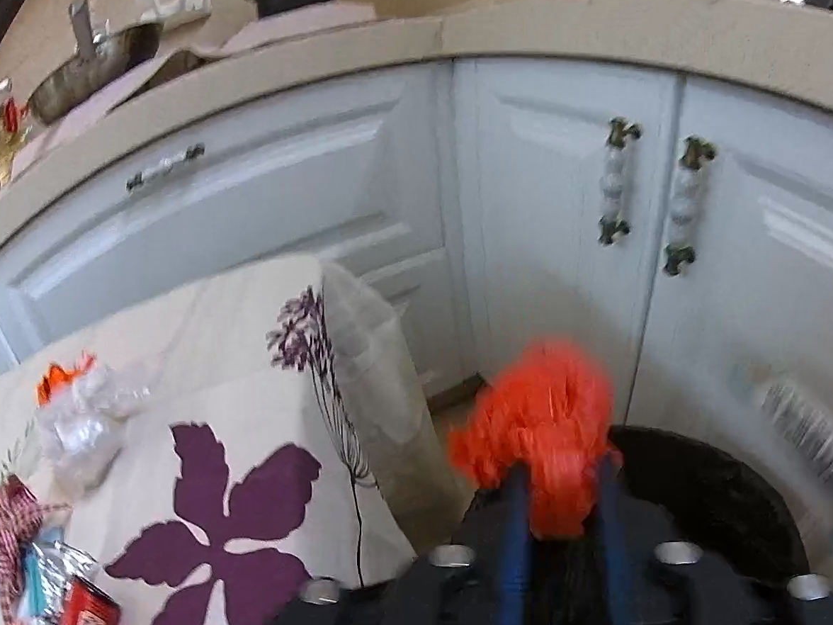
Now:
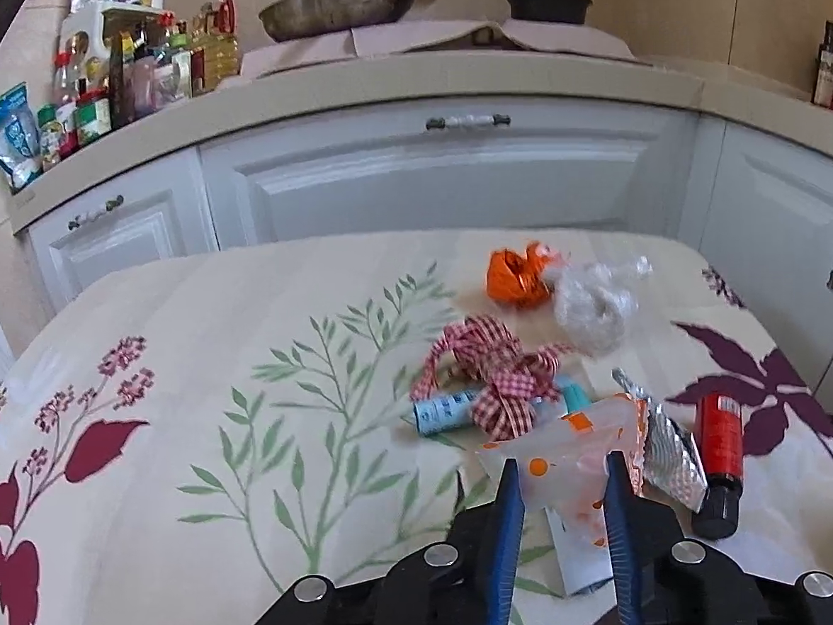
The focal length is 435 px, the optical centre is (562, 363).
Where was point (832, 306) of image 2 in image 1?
[623, 267]
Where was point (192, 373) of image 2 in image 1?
out of view
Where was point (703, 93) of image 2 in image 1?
[443, 34]
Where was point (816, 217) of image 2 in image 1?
[579, 146]
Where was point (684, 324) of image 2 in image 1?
[182, 424]
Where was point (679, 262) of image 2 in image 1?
[268, 300]
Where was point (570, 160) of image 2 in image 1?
[292, 164]
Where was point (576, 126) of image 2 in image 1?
[288, 124]
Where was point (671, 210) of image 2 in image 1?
[443, 183]
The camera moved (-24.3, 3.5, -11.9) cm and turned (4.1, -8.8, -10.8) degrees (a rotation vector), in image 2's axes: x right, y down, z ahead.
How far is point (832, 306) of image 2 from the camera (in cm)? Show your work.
Match in image 1: (623, 267)
Lens distortion: too large to triangulate
Depth by eye ≈ 52.6 cm
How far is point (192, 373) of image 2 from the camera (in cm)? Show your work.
Match in image 1: out of view, so can't triangulate
Depth by eye ≈ 20.5 cm
